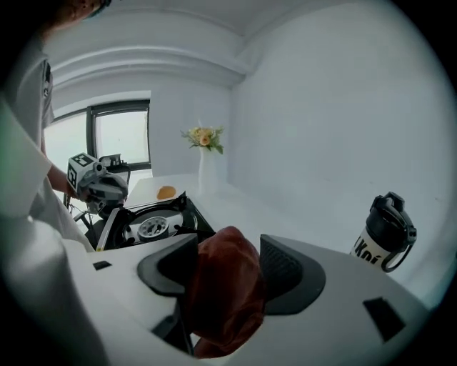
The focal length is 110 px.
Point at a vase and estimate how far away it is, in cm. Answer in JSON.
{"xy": [207, 169], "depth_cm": 52.8}
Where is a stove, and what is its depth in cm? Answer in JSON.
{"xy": [141, 224], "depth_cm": 19.5}
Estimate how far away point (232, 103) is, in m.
1.292
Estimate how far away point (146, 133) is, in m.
1.198
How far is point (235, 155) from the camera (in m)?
1.403
